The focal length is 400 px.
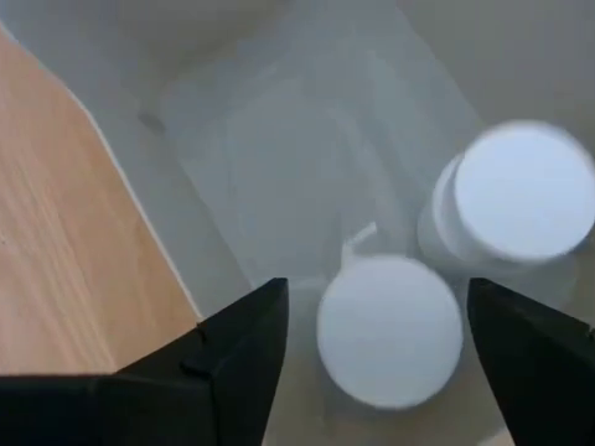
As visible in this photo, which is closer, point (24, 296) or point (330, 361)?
point (330, 361)

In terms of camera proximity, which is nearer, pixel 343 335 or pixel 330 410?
pixel 343 335

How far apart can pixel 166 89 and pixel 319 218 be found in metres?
0.095

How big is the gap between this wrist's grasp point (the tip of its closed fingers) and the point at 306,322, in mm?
68

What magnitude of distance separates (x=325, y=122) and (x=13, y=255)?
0.154 m

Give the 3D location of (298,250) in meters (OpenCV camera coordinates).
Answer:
(0.001, 0.012, 0.175)

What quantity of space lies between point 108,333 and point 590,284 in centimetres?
19.9

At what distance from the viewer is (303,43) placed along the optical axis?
0.190 metres

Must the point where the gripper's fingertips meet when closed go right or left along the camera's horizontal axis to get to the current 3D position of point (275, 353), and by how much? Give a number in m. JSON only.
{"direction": "left", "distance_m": 0.026}

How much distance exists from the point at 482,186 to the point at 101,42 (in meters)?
0.138

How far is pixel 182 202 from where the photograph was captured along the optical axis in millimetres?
180

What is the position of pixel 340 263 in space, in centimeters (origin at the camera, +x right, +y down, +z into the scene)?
(1.9, 1.7, 17.1)

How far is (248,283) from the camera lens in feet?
0.577

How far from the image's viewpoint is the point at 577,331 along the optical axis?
0.224ft

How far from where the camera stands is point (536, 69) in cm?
13.3

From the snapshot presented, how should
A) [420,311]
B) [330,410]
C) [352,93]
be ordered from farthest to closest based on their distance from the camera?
1. [352,93]
2. [330,410]
3. [420,311]

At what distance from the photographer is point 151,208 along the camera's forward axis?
0.470 feet

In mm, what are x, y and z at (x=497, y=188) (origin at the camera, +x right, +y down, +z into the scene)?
(50, -8, 95)

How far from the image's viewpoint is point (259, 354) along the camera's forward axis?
0.082 metres

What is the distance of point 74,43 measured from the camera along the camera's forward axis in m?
0.138

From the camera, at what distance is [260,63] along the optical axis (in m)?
0.191

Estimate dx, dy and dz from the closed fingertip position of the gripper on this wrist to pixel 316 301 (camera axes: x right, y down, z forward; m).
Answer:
(-0.013, 0.014, 0.063)

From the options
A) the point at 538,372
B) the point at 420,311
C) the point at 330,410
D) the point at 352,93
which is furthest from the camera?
the point at 352,93

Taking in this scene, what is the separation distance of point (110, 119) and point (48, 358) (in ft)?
0.358

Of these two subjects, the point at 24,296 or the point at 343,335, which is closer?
the point at 343,335

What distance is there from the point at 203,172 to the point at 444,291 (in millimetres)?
128

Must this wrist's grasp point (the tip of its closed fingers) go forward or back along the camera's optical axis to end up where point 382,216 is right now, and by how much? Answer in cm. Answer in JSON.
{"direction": "forward", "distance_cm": 6.4}
